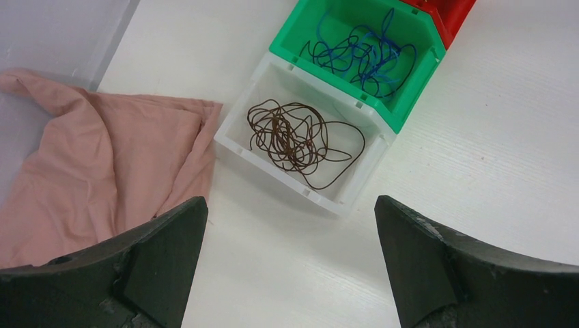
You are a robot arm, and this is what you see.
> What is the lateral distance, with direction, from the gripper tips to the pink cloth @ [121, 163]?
245mm left
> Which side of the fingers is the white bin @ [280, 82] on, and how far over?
14mm left
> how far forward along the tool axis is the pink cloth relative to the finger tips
around 190mm
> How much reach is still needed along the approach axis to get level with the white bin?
around 229mm
